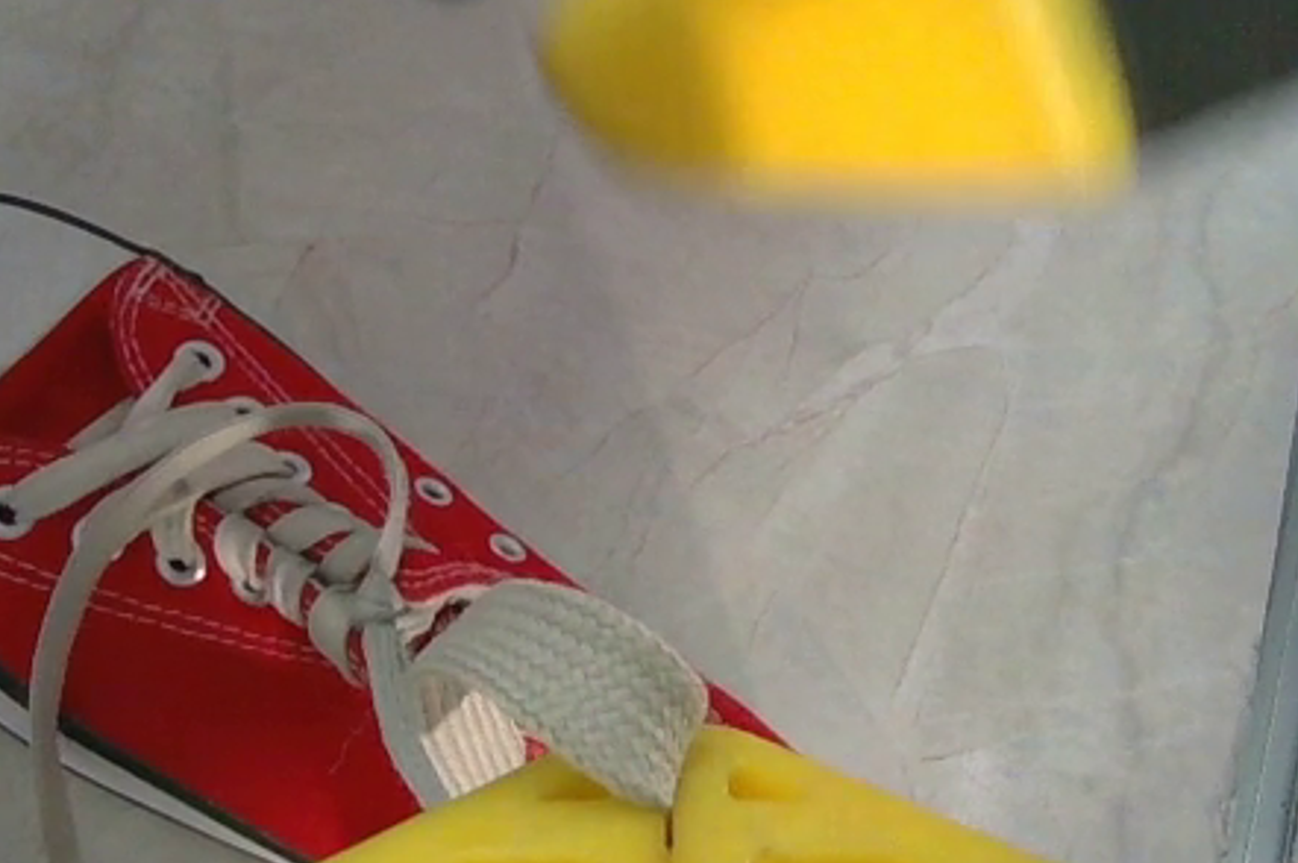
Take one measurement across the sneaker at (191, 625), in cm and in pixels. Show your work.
True size: about 8.4 cm
Edge pixels: (77, 770), (362, 412)
Apparent size = sqrt((362 - 77)^2 + (770 - 412)^2) = 458 px
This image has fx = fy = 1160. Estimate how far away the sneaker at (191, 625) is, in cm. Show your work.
Depth = focal length * true size / apparent size = 1160 * 8.4 / 458 = 21.3 cm
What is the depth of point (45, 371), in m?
0.222
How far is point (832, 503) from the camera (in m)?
0.307
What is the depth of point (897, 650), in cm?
29.0
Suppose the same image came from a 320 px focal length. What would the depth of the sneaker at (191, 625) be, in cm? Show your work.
Depth = focal length * true size / apparent size = 320 * 8.4 / 458 = 5.9 cm
